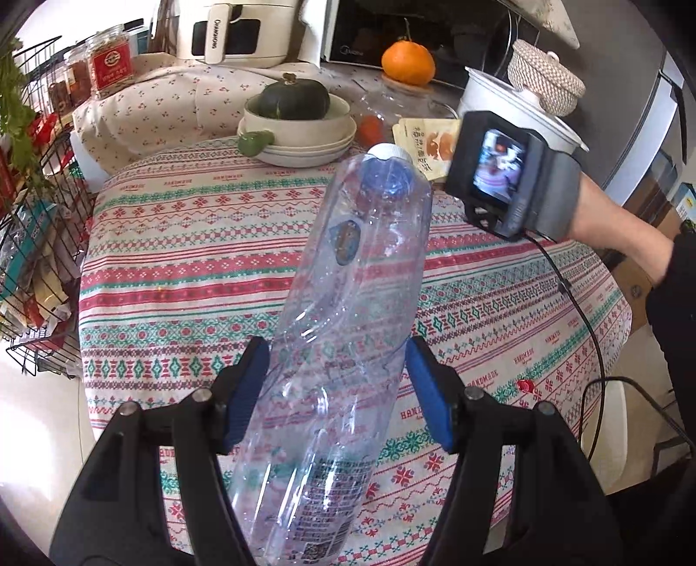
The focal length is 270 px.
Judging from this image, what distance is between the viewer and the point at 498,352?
0.225m

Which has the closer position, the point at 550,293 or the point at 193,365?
the point at 193,365

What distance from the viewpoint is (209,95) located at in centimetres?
33.5

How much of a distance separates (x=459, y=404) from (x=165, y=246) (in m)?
0.277

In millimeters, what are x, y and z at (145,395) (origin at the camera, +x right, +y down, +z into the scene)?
(-145, 92, 148)

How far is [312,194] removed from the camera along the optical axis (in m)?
0.310

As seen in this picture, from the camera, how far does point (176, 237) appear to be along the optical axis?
24.1 centimetres

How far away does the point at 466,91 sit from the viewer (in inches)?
12.65

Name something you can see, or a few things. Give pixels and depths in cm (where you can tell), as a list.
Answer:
- white air fryer (239, 31)
- wire rack (34, 196)
- patterned tablecloth (195, 261): 23.0 cm
- dark green squash (296, 102): 28.7 cm
- large clear plastic bottle (348, 304)

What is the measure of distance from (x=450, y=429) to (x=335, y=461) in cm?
4.7

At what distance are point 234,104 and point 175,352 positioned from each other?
387mm

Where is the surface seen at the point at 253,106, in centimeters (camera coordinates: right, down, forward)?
(-11.1, -22.5, 29.4)

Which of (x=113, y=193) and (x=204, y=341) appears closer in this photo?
(x=204, y=341)

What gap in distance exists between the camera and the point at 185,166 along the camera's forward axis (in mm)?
310

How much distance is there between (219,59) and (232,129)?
13.4 centimetres

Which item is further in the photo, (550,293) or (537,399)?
(550,293)

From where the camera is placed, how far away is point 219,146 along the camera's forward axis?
0.350 metres

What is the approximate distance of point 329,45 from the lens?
306 mm
